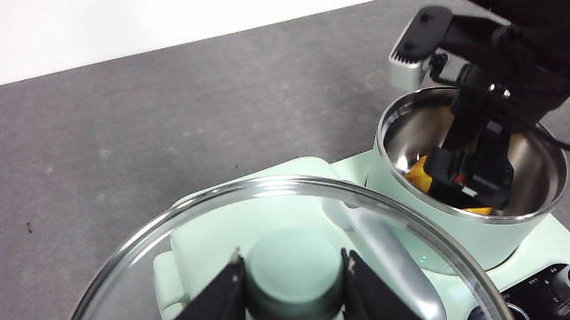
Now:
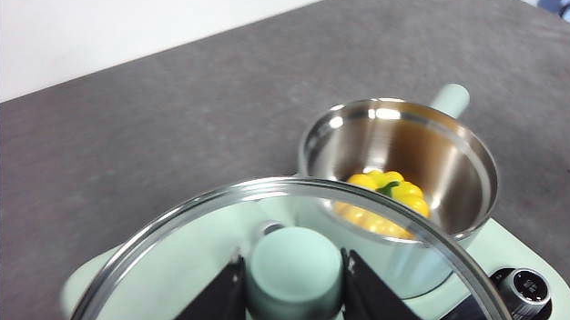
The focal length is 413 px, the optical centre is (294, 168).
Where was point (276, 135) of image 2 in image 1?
[348, 116]
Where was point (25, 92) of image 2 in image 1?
[131, 53]
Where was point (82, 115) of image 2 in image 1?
[177, 79]
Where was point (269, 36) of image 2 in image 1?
[349, 24]
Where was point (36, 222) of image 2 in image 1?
[136, 164]
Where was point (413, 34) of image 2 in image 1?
hidden
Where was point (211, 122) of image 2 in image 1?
[290, 97]
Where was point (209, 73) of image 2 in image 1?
[291, 53]
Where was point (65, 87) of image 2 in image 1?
[164, 52]
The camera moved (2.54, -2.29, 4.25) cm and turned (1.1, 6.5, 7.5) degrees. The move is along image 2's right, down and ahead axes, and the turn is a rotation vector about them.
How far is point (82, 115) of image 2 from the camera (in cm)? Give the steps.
In image 1: (177, 79)
Lens distortion: small
Without the rotation = (177, 79) rotated by (-1.1, -6.5, -7.5) degrees = (114, 103)
Shift in x = 114 - 82 = 32 px
Pixels from centre = 114 - 294 = -180 px
Depth = (focal length * move right - pixels from centre * move ahead) / shift = (413 * 2.54 - (-180) * 4.25) / 32 = (1049.02 - (-765)) / 32 = 1814.02 / 32 = 56.7 cm
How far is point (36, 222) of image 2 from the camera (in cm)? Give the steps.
In image 1: (136, 164)
Lens distortion: small
Without the rotation = (136, 164) rotated by (-1.1, -6.5, -7.5) degrees = (81, 197)
Shift in x = 81 - 36 = 45 px
Pixels from centre = 81 - 294 = -213 px
Depth = (focal length * move right - pixels from centre * move ahead) / shift = (413 * 2.54 - (-213) * 4.25) / 45 = (1049.02 - (-905.25)) / 45 = 1954.27 / 45 = 43.4 cm
